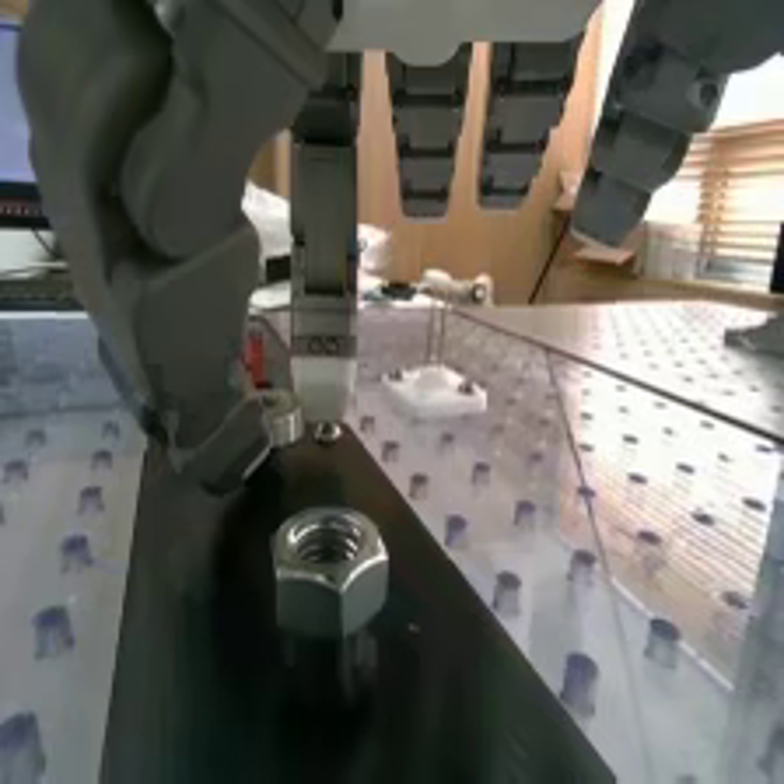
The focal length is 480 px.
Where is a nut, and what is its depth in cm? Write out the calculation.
Pixel: (334, 600)
Endpoints: (278, 574), (386, 574)
Size in the image = 386 - 278 = 108 px
True size ≈ 1.7 cm
Distance = focal length · true size / size in the image = 480 · 1.7 / 108 = 7.6 cm
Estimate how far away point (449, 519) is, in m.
0.14
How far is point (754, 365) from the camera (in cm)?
33.0
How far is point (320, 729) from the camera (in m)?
0.07
